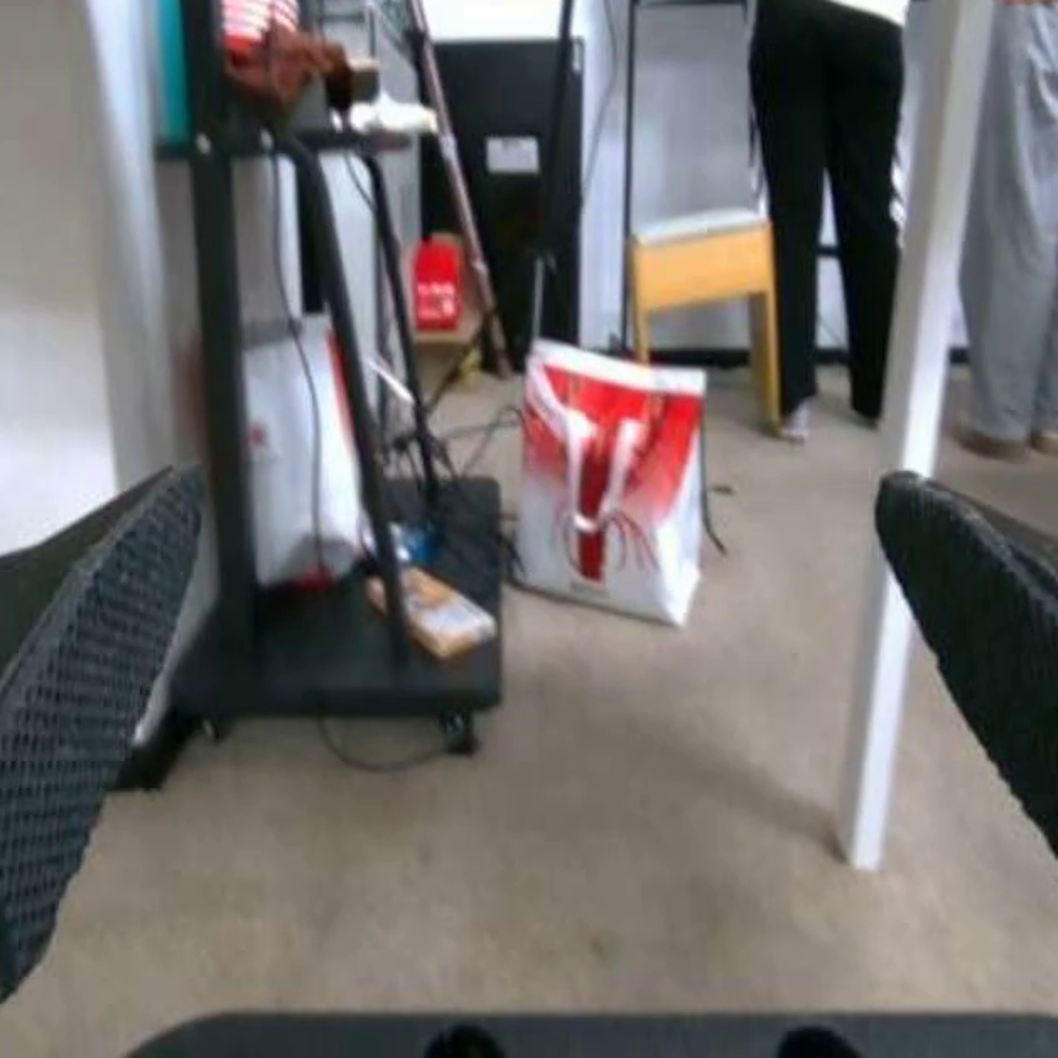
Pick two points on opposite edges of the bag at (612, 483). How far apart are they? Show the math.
Actual size ≈ 28.0 cm
Opposite edges: (523, 478), (700, 488)
Size in pixels = √((700 - 523)² + (488 - 478)²) = 177 px
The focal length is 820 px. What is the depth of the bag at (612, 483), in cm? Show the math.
Distance = focal length · actual size / size in pixels = 820 · 28.0 / 177 = 129.7 cm
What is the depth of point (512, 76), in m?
2.615
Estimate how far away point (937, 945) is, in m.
0.753
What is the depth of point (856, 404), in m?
2.225
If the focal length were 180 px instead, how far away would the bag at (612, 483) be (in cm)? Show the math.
Distance = focal length · actual size / size in pixels = 180 · 28.0 / 177 = 28.5 cm
